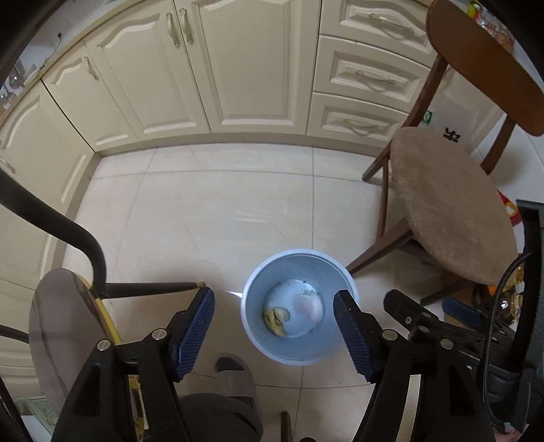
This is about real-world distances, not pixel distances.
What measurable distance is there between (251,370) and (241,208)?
589 mm

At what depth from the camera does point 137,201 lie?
0.823m

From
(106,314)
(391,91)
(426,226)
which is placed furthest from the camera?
(391,91)

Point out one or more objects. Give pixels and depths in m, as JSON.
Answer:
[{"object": "pale plastic bag", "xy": [308, 304], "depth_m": 0.651}, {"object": "wooden chair", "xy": [452, 207], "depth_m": 0.321}, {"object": "light blue bin", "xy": [253, 332], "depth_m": 0.431}, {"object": "yellow packet", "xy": [274, 318], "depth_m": 0.635}]

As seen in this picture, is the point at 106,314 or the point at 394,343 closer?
the point at 394,343

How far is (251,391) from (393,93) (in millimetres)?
1102

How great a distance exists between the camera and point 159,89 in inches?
22.69

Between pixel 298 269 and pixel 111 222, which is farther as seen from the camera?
pixel 111 222

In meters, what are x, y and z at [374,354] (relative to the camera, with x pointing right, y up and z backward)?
(0.037, -0.042, -0.064)

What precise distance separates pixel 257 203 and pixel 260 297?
1.204 feet

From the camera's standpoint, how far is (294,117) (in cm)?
73.1

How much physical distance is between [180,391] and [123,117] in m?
1.164

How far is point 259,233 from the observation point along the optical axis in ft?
2.538

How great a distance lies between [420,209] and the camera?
313 millimetres

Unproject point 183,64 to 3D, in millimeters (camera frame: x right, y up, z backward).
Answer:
(-299, 580, -488)

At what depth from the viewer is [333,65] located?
0.483m

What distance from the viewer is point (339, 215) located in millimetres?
796

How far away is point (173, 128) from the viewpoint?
31.14 inches
